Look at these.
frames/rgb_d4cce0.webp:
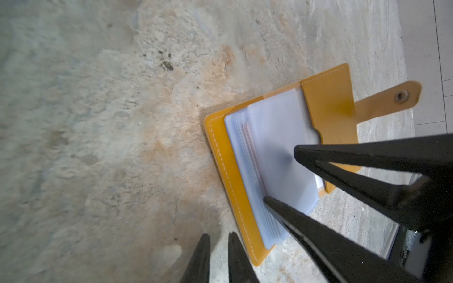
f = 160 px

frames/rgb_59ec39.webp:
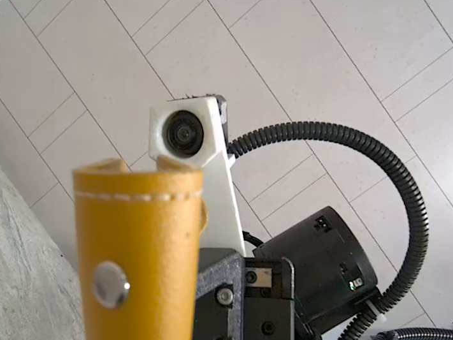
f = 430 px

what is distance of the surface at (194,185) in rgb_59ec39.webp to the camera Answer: roughly 6.7 centimeters
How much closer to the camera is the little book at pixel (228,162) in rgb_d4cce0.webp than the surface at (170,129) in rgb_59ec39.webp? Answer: 11.5 centimeters
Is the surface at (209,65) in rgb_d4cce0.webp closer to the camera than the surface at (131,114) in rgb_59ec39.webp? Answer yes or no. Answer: yes
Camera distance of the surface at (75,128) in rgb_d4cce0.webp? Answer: roughly 6.9 centimeters
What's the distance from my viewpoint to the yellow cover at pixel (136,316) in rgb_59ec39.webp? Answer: roughly 6.4 centimeters
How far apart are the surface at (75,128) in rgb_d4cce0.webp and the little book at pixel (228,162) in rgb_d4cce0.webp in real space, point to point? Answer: roughly 7.8 centimeters
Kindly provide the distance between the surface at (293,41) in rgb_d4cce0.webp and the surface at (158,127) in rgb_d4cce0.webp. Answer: roughly 15.4 centimeters
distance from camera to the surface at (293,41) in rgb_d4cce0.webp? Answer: roughly 15.5 centimeters
